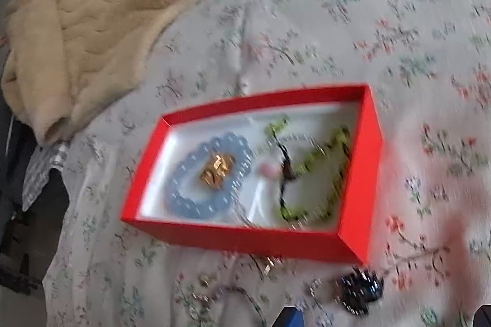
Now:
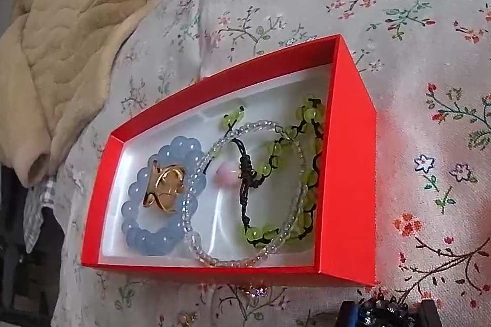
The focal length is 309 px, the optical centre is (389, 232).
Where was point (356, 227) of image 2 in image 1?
[360, 218]
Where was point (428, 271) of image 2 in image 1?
[405, 258]
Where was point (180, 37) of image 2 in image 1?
[222, 42]
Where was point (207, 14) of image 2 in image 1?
[251, 28]
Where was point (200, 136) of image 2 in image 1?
[247, 136]
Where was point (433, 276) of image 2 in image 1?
[408, 262]
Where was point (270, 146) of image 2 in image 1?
[306, 154]
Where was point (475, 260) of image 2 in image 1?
[440, 253]
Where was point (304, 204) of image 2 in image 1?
[330, 197]
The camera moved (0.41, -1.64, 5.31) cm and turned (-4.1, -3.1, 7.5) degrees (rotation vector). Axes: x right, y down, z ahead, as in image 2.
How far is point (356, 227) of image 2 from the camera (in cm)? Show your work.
Match in image 1: (360, 218)
Lens distortion: small
Without the rotation = (360, 218) rotated by (4.1, 3.1, -7.5) degrees = (374, 199)
Disparity in y = 199 − 227 = -28 px
Pixels from centre = 199 − 232 = -33 px
Depth = (focal length × move down − pixels from centre × move ahead) / disparity = (309 × (-1.64) − (-33) × 5.31) / (-28) = (-506.76 − (-175.23)) / (-28) = -331.53 / (-28) = 11.8 cm
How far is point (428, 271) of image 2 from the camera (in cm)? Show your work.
Match in image 1: (405, 258)
Lens distortion: small
Without the rotation = (405, 258) rotated by (4.1, 3.1, -7.5) degrees = (424, 233)
Disparity in y = 233 − 271 = -38 px
Pixels from centre = 233 − 232 = 1 px
Depth = (focal length × move down − pixels from centre × move ahead) / disparity = (309 × (-1.64) − 1 × 5.31) / (-38) = (-506.76 − 5.31) / (-38) = -512.07 / (-38) = 13.5 cm
